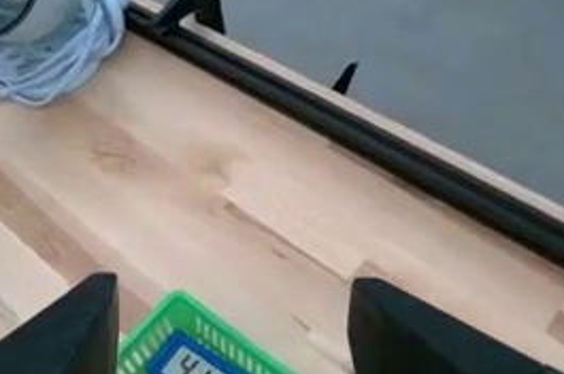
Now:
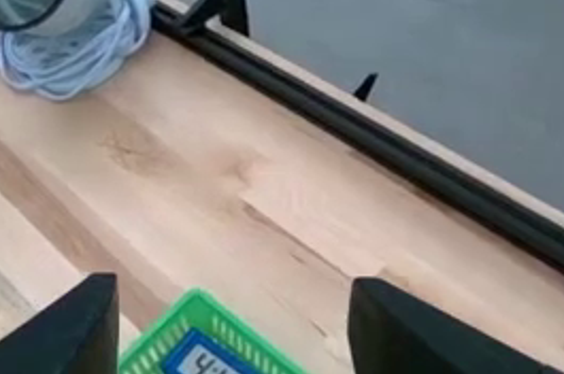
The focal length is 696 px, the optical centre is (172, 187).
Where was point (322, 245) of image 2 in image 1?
[304, 240]
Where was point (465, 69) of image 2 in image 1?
[447, 53]
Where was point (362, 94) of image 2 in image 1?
[342, 86]
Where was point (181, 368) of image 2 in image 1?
[166, 371]
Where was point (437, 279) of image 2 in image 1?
[419, 268]
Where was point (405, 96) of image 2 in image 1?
[382, 83]
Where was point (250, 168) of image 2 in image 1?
[230, 166]
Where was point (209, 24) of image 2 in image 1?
[183, 23]
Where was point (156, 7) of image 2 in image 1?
[129, 8]
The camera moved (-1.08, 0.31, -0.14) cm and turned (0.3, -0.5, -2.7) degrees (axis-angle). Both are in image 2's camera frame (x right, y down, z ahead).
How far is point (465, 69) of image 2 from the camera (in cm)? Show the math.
In image 1: (447, 53)
Lens distortion: small
With the camera's turn undone = (447, 53) rotated by (-0.3, 0.5, 2.7) degrees = (460, 70)
Shift in x = 460 − 465 = -5 px, too small to triangulate
Estimated depth ≈ 182.1 cm
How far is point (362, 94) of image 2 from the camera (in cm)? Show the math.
In image 1: (342, 86)
Lens distortion: small
With the camera's turn undone = (342, 86) rotated by (-0.3, 0.5, 2.7) degrees = (353, 98)
Shift in x = 353 − 362 = -9 px, too small to triangulate
Estimated depth ≈ 97.2 cm
